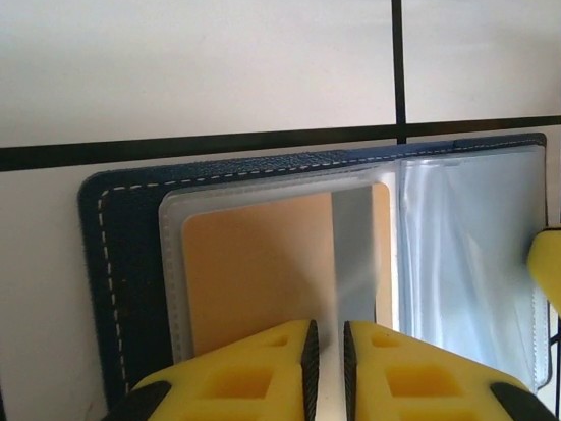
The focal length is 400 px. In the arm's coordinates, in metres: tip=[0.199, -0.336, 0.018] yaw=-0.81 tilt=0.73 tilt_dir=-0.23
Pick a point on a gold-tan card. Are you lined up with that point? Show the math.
Gold-tan card: pixel (256, 271)
Spot straight below the gripper: (312, 328)
Offset right in the picture ≈ -0.015 m
Offset up in the picture ≈ 0.017 m
Picture right, in the arm's axes = (cos(yaw), sin(yaw)) = (cos(-0.81), sin(-0.81)) = (0.689, -0.724)
Picture up, in the arm's axes = (-sin(yaw), cos(yaw)) = (0.724, 0.689)
Move = offset right * picture right + offset up * picture up = -0.015 * (0.689, -0.724) + 0.017 * (0.724, 0.689) = (0.002, 0.023) m
Target = tip + move = (0.199, -0.336) + (0.002, 0.023) = (0.201, -0.313) m
Length of the move = sqrt(0.002^2 + 0.023^2) = 0.023 m
Lined up (within 0.02 m)? 0.023 >= 0.02, so no
